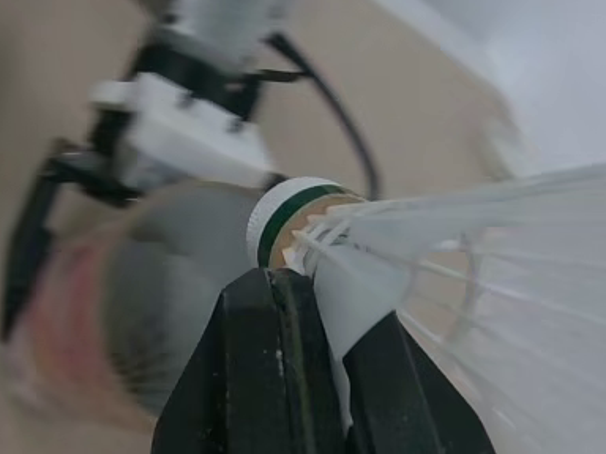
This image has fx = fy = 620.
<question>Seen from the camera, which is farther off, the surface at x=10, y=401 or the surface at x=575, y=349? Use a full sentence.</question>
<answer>Between the surface at x=10, y=401 and the surface at x=575, y=349, the one lying at greater depth is the surface at x=10, y=401.</answer>
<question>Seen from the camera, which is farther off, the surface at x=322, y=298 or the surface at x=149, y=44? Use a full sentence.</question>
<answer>Between the surface at x=322, y=298 and the surface at x=149, y=44, the one lying at greater depth is the surface at x=149, y=44.</answer>
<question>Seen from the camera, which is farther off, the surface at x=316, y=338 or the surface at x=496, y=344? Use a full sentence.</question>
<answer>Between the surface at x=316, y=338 and the surface at x=496, y=344, the one lying at greater depth is the surface at x=496, y=344.</answer>
